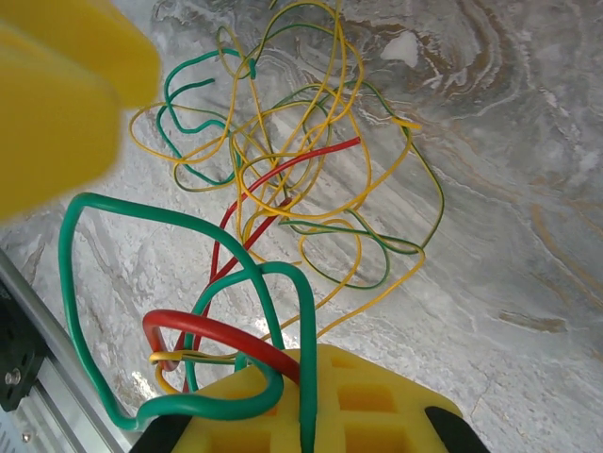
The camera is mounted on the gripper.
Are the camera and point (159, 185) separated by more than 130 millimeters?
yes
Determine whether point (443, 389) or point (355, 206) is closer to the camera. Tell me briefly.
Depth-wise, of point (443, 389) and point (355, 206), the nearer is point (443, 389).
Give the depth of point (392, 265) relative to the camera. Tell me briefly.
Measured from the camera, point (392, 265) is 185 millimeters away.
